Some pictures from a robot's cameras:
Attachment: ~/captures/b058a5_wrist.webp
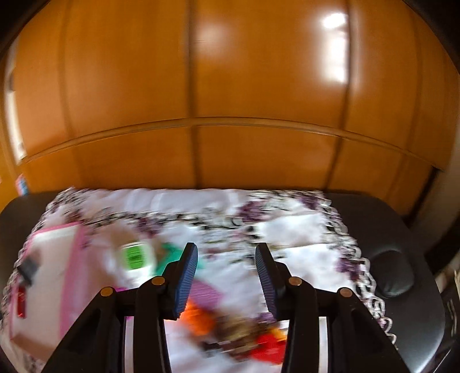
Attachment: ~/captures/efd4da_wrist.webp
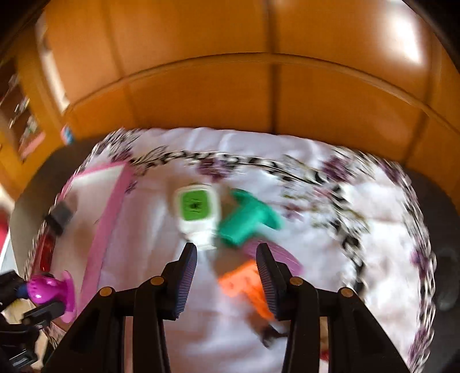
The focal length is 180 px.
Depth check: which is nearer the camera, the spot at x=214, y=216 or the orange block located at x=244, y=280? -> the orange block located at x=244, y=280
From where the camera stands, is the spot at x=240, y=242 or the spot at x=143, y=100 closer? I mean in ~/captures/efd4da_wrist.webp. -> the spot at x=240, y=242
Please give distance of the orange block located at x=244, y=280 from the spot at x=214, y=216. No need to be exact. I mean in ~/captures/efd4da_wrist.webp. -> 76 millimeters
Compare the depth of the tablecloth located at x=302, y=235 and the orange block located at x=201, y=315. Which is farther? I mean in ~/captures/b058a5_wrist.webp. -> the tablecloth
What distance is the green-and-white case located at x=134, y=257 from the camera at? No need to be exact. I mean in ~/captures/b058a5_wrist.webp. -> 226 millimeters
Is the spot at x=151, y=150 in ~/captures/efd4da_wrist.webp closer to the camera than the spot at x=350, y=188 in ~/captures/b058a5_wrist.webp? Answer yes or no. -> yes
